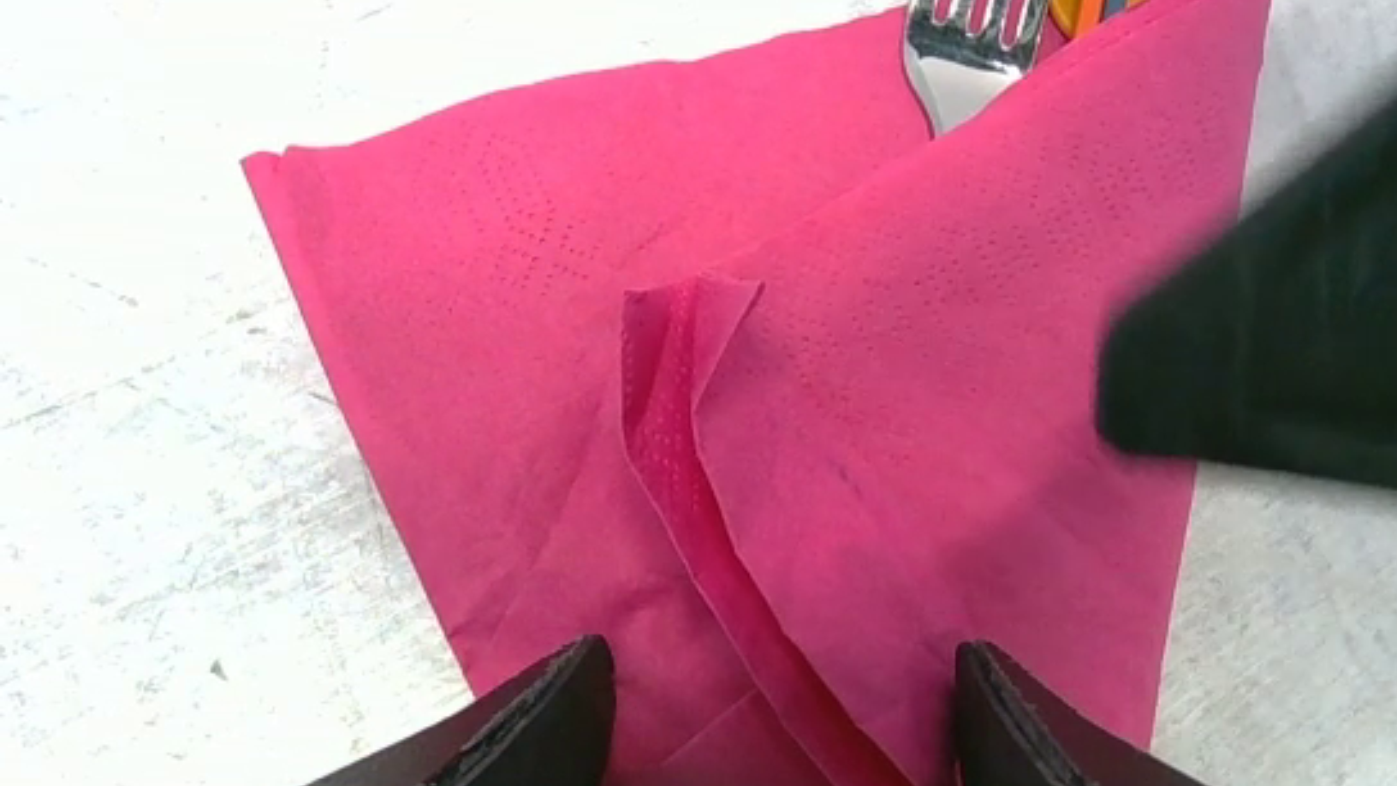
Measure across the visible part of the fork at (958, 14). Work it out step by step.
Actual span ≈ 2.7 cm
Endpoints: (909, 3), (1042, 34)
Span in the image = √((1042 - 909)² + (34 - 3)²) = 137 px
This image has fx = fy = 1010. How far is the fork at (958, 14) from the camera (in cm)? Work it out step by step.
Distance from the camera = focal length · actual span / span in the image = 1010 · 2.7 / 137 = 19.9 cm
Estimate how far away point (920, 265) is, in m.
0.155
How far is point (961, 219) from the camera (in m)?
0.156
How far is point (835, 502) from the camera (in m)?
0.147
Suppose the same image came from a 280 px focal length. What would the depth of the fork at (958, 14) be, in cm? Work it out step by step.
Distance from the camera = focal length · actual span / span in the image = 280 · 2.7 / 137 = 5.5 cm
